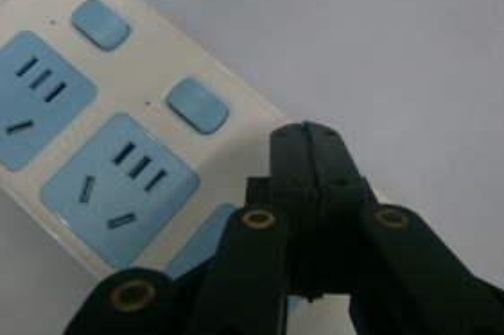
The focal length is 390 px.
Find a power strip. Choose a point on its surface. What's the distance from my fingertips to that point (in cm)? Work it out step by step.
Where the fingertips would meet: pixel (298, 156), depth ≈ 11.4 cm
Power strip: pixel (67, 120), depth ≈ 11.6 cm
Ahead = object depth − fingertip depth = 11.6 − 11.4 = 0.2 cm
Right of the fingertips ≈ -6.9 cm
Down from the fingertips ≈ -1.1 cm
Total distance = √(ahead² + right² + down²) = √(0.2² + (-6.9)² + (-1.1)²) = 7.0 cm
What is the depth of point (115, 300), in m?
0.055
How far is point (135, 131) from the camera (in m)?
0.117
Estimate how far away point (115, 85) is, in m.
0.120
